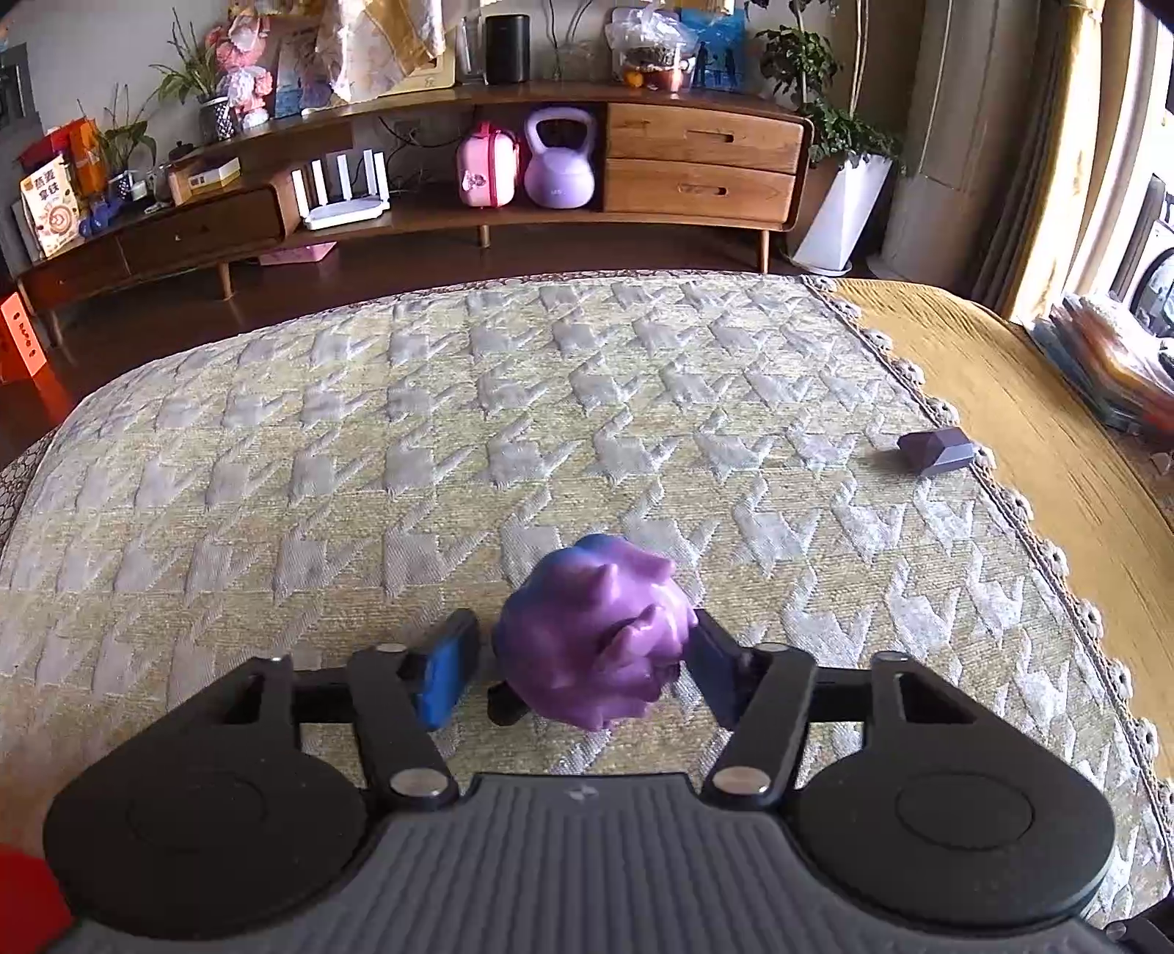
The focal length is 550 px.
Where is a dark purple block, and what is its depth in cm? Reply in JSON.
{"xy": [935, 450], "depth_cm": 21.4}
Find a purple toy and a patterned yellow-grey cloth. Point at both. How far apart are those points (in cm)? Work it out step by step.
Purple toy: pixel (596, 636), depth ≈ 11.8 cm
Patterned yellow-grey cloth: pixel (368, 456), depth ≈ 22.1 cm
Gap across the image ≈ 10.4 cm
Depth gap = 22.1 − 11.8 = 10.3 cm
Straight-line distance = √(gap across the image² + depth gap²) = √(10.4² + 10.3²) = 14.6 cm
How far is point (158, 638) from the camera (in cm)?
15.7
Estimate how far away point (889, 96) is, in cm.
110.0
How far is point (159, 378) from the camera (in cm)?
24.4
